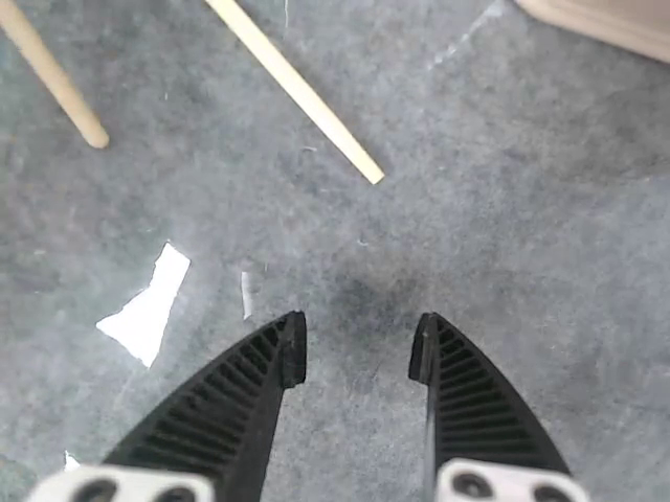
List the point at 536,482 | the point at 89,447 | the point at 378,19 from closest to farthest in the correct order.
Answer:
the point at 536,482
the point at 378,19
the point at 89,447

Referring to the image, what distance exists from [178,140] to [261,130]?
25 mm

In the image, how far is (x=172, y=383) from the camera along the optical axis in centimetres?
15.3

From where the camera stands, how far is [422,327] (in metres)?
0.119

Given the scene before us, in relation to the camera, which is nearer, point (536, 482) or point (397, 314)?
point (536, 482)

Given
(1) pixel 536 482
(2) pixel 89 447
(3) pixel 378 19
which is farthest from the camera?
(2) pixel 89 447

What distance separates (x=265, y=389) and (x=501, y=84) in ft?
0.334

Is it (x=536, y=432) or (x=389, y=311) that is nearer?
(x=536, y=432)

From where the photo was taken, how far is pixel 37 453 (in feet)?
0.525

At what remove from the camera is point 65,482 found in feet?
0.221

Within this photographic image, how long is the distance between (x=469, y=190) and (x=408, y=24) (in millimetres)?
49

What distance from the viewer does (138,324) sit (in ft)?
0.492

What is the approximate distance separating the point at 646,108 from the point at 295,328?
0.112 m

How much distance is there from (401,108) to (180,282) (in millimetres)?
84

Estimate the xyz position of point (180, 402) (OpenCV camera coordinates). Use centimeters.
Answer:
(-2.8, 2.9, 8.9)

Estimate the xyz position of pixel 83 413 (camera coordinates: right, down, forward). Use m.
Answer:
(-0.080, 0.055, 0.156)

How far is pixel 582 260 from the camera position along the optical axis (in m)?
0.139

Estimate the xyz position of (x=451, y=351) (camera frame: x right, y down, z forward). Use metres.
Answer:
(0.029, 0.025, 0.111)

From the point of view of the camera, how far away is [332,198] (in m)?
0.140

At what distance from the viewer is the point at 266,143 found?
13.8cm

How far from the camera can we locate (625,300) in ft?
0.459

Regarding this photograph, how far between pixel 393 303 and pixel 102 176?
0.095 m

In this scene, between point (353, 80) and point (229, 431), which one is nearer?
point (229, 431)
